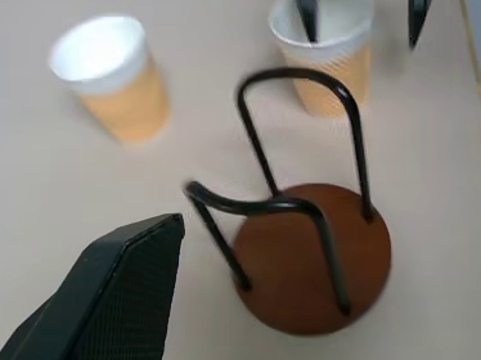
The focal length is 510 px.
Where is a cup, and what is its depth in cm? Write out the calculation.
Location: (117, 95)
Endpoints: (77, 26), (165, 123)
Apparent span = √((165 - 77)² + (123 - 26)²) = 131 px
Actual span ≈ 9.8 cm
Depth = focal length · actual span / apparent span = 510 · 9.8 / 131 = 38.2 cm
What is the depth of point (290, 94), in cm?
40.1
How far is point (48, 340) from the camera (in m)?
0.06
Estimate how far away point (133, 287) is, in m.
0.08
